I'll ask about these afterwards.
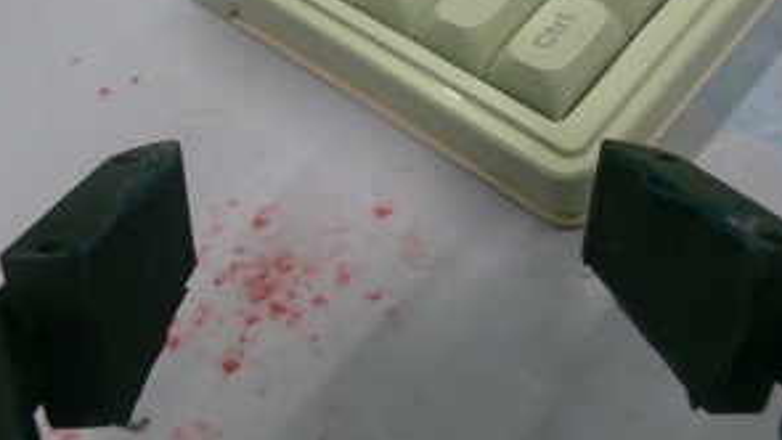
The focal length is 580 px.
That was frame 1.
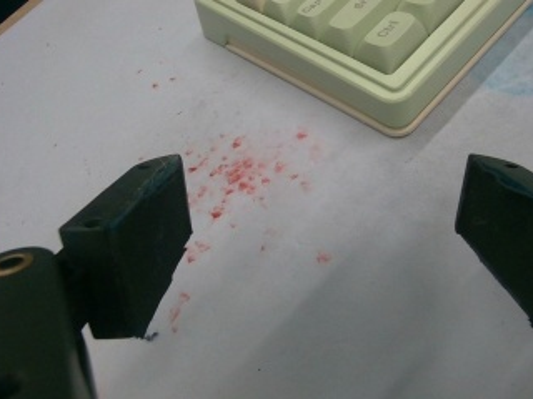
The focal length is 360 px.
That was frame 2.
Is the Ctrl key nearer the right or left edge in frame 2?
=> right
